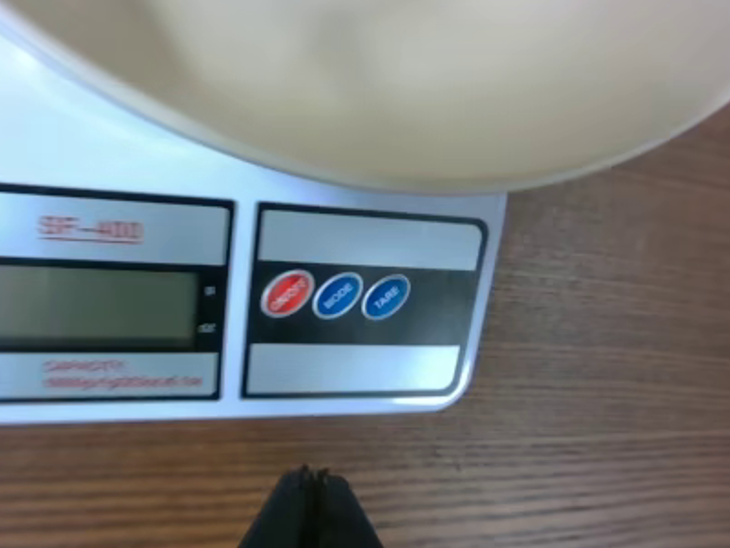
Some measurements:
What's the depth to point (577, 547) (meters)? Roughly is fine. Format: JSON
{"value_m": 0.24}
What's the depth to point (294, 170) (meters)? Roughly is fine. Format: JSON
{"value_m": 0.07}
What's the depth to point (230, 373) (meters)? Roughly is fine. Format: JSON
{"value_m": 0.16}
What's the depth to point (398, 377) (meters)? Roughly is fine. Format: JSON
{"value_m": 0.18}
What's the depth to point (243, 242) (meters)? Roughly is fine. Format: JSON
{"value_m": 0.15}
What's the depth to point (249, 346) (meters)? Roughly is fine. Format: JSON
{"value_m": 0.16}
